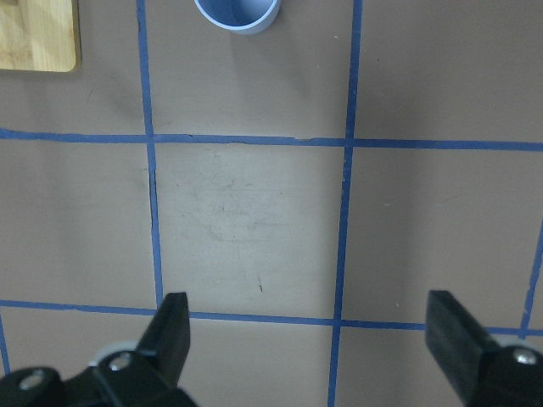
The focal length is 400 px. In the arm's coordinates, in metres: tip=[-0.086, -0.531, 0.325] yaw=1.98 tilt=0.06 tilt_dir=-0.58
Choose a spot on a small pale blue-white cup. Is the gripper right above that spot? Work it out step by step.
Small pale blue-white cup: pixel (232, 16)
Where the gripper would land: (308, 169)
Gap right in the image ≈ -0.081 m
Gap up in the image ≈ 0.171 m
Image right, in the arm's axes = (cos(yaw), sin(yaw)) = (cos(1.98), sin(1.98)) = (-0.398, 0.917)
Image up, in the arm's axes = (-sin(yaw), cos(yaw)) = (-0.917, -0.398)
Move = gap right × image right + gap up × image up = -0.081 × (-0.398, 0.917) + 0.171 × (-0.917, -0.398) = (-0.125, -0.142) m
New position = tip + move = (-0.086, -0.531) + (-0.125, -0.142) = (-0.211, -0.673) m
Distance to move = √((-0.125)² + (-0.142)²) = 0.189 m
Lined up (within 0.02 m)? 0.189 ≥ 0.02, so no
